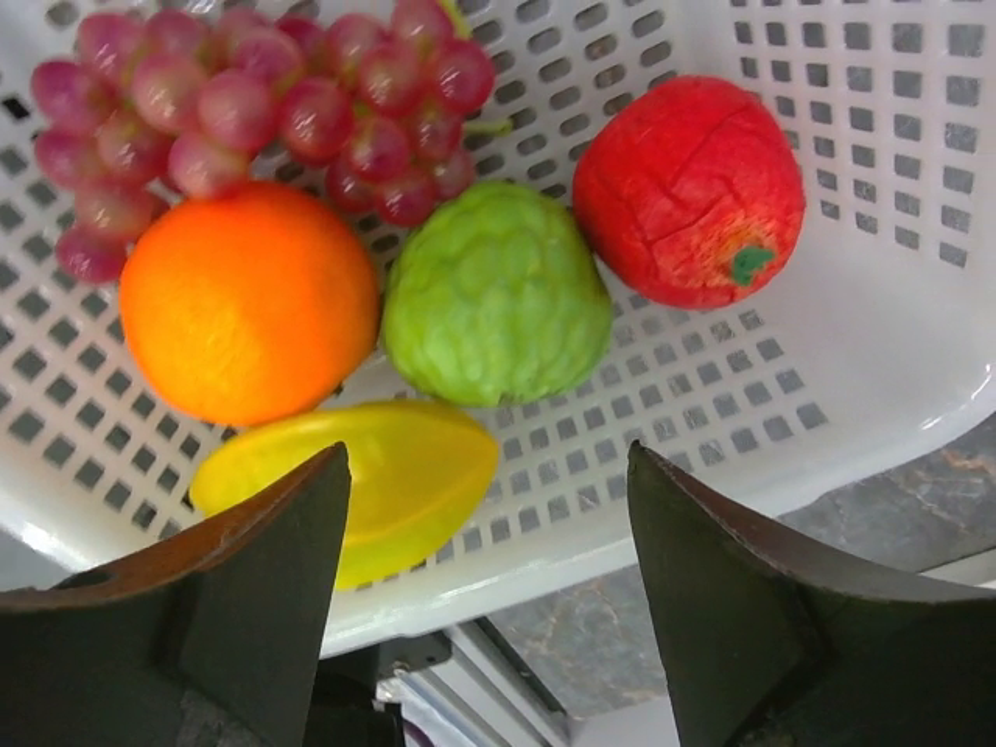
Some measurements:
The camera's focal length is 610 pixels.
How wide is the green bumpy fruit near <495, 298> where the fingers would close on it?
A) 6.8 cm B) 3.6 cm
A
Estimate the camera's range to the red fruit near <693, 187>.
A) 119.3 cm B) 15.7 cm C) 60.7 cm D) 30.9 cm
B
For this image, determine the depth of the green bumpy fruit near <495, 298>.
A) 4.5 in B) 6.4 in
B
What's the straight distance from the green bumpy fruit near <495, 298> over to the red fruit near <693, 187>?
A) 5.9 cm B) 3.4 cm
A
